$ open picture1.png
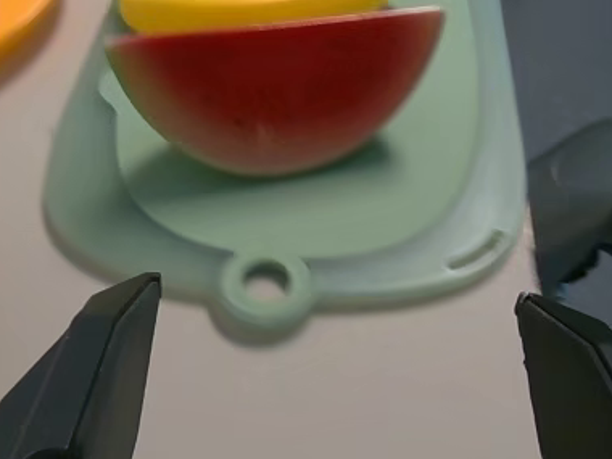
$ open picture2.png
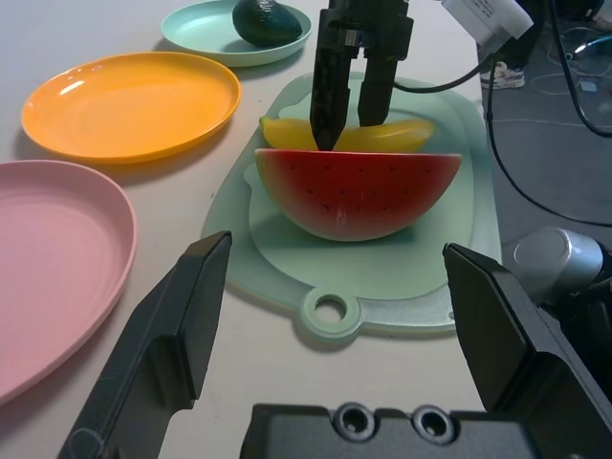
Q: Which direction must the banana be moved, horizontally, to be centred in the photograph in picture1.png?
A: right
